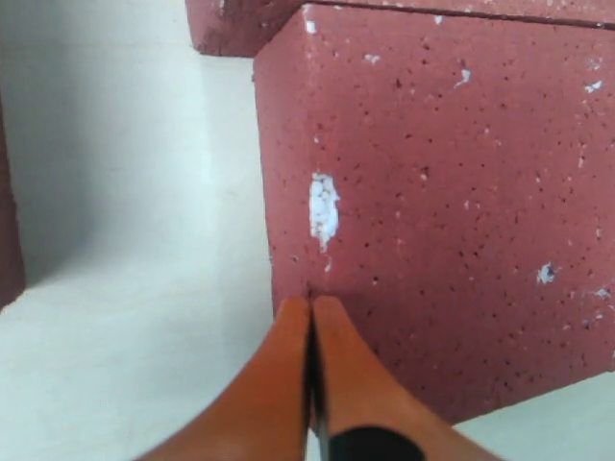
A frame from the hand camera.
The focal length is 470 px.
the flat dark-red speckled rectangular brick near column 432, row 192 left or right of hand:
right
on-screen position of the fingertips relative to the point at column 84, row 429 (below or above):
above
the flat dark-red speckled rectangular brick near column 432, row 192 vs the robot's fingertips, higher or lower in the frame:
higher
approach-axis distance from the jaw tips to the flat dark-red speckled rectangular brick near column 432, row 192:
1.8 cm
